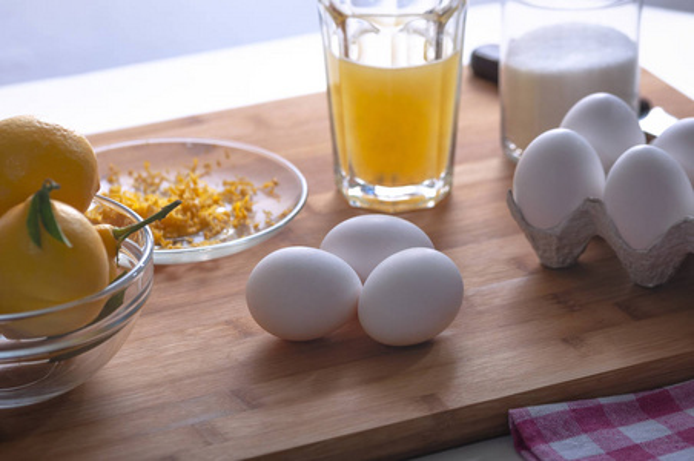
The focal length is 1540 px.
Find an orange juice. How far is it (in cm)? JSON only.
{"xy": [393, 120], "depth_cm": 89.7}
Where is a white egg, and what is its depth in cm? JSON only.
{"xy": [301, 292], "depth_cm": 75.4}
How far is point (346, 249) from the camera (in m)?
0.799
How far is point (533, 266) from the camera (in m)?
0.844
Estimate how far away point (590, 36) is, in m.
0.933
